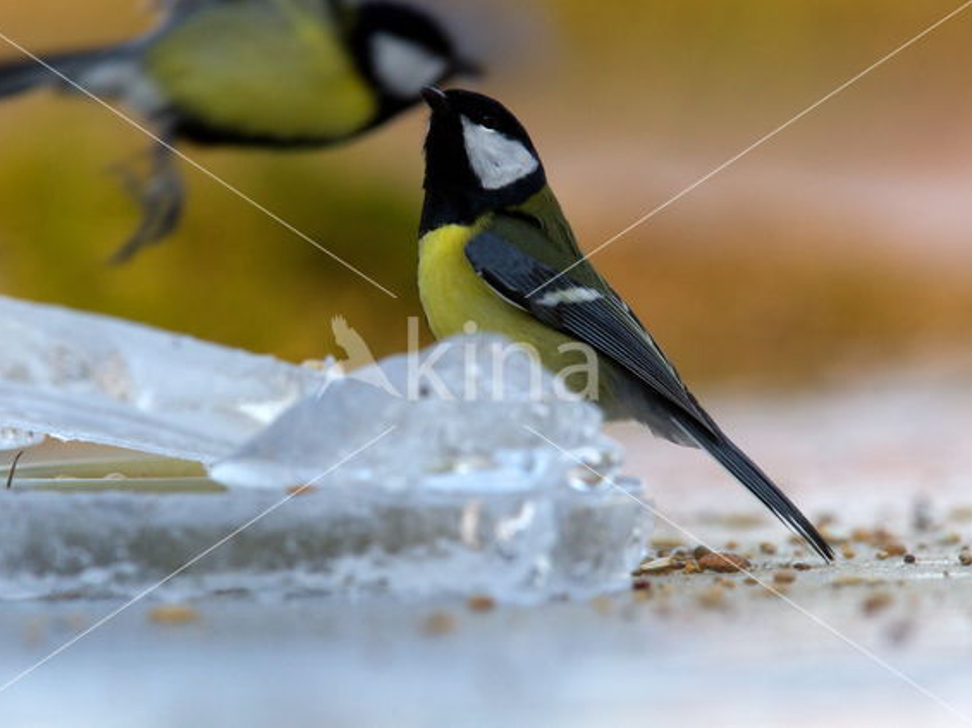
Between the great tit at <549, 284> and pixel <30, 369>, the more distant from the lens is the great tit at <549, 284>.
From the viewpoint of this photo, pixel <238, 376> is 402 millimeters away.
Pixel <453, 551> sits 379 millimeters from the camera.
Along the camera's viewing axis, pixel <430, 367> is 393 millimeters out.
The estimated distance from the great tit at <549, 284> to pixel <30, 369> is 153 millimeters.
